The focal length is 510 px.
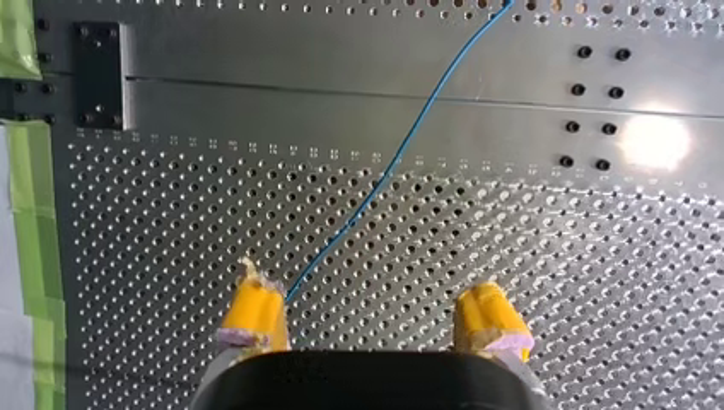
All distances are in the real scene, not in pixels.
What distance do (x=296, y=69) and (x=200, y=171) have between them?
139 mm

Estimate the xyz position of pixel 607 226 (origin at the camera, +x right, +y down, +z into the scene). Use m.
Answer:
(0.215, 0.006, 0.456)

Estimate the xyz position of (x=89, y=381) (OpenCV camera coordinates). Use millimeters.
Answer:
(-311, 184, 584)

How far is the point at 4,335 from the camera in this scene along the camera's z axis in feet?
1.947

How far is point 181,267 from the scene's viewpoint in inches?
20.96

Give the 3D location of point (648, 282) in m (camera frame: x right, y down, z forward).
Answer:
(0.254, 0.057, 0.462)

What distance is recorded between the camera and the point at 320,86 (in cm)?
46.8

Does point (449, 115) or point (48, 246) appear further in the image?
point (48, 246)

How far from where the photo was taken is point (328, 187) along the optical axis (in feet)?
1.601

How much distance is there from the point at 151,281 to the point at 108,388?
0.147 metres

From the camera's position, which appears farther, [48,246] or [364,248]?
[48,246]

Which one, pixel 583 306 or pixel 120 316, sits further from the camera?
pixel 120 316

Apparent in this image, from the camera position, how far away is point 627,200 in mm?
448

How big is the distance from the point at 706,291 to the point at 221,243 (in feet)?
1.485

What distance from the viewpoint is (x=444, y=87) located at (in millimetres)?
450

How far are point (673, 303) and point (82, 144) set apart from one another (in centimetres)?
58.2

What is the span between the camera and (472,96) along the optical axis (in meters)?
0.449

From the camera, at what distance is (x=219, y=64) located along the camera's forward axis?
47.8 centimetres

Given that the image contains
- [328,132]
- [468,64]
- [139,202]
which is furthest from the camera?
[139,202]

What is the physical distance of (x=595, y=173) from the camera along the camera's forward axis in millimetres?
447

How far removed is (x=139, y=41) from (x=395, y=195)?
280mm

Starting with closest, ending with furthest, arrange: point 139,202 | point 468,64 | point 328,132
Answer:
point 468,64 → point 328,132 → point 139,202

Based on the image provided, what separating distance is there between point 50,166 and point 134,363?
0.227 meters
